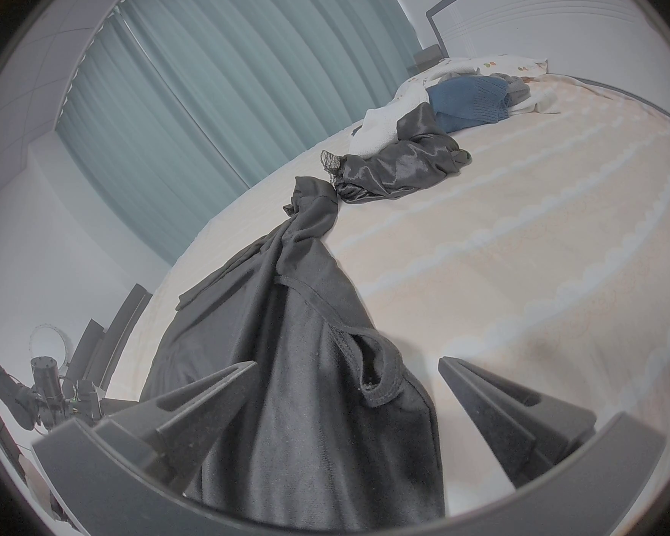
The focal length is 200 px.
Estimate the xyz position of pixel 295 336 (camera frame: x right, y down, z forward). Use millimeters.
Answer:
(-36, 62, 171)

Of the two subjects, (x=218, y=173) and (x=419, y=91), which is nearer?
(x=419, y=91)

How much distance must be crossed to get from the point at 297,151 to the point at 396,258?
1528 millimetres

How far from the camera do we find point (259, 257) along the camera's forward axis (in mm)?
298

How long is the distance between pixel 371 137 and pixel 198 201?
1.943 metres

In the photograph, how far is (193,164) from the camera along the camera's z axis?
1355 mm

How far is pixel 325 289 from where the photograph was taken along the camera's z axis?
0.186 m

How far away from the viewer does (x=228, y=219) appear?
0.845 m

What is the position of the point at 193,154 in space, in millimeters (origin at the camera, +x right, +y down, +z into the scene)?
(-1193, -939, 1295)

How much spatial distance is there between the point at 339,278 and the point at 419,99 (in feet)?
0.972

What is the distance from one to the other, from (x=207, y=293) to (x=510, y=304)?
1.435ft

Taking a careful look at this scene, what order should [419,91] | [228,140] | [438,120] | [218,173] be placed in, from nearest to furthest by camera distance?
1. [419,91]
2. [438,120]
3. [228,140]
4. [218,173]

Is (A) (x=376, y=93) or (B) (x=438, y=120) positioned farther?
(A) (x=376, y=93)

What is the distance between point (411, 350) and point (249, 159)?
1.736 meters

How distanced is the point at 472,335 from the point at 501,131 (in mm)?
343

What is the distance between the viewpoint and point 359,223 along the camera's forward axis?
0.237 m

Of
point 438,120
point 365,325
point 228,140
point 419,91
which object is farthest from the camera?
point 228,140

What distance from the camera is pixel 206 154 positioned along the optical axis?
131.7 cm

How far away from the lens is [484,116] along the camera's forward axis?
243 millimetres

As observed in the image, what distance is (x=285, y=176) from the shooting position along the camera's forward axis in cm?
75.7

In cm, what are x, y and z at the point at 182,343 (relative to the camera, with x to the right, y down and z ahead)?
(-27.1, 13.3, 28.6)

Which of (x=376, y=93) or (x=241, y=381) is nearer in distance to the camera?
(x=241, y=381)

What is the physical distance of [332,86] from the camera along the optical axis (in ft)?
3.442
